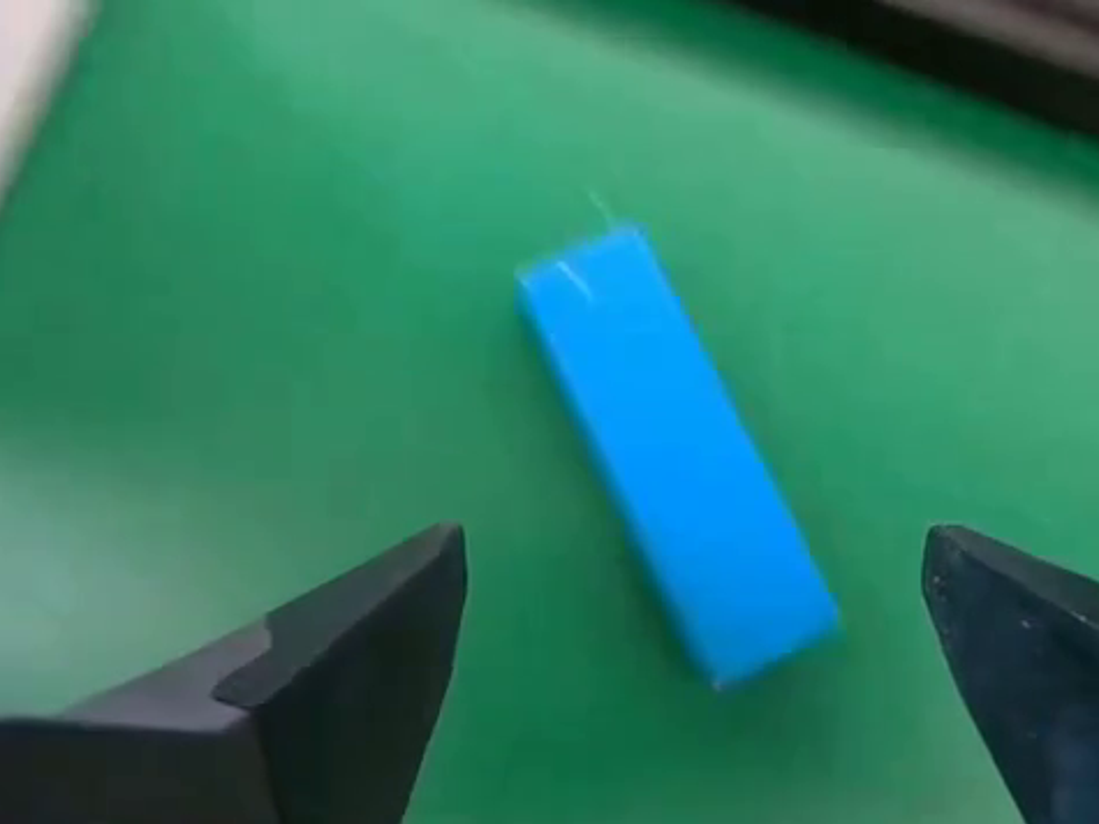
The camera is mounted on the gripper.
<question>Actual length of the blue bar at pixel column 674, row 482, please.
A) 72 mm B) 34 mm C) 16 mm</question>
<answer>A</answer>
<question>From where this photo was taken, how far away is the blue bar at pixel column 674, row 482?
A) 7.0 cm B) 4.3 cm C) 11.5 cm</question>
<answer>C</answer>
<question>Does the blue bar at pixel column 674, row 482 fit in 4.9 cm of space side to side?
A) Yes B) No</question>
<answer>A</answer>
